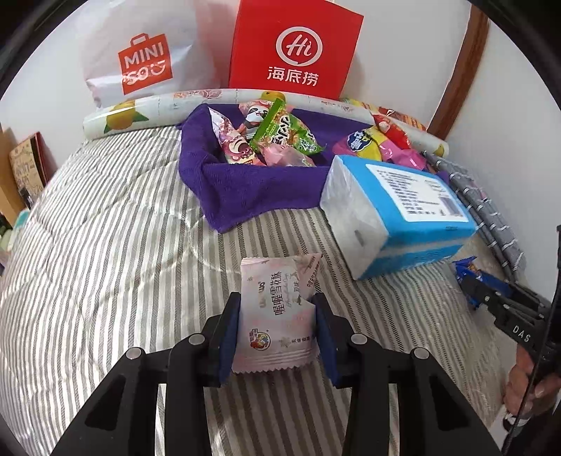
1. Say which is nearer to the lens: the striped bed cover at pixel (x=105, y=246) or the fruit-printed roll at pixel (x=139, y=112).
the striped bed cover
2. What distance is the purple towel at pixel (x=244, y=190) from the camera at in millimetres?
166 mm
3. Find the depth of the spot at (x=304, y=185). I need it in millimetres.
182 mm
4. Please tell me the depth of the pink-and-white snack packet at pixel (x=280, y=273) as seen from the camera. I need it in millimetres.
106 mm
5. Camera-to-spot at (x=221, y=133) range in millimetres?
211 mm
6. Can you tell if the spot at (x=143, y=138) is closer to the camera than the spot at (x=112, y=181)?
no
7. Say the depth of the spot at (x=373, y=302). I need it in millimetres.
145 mm
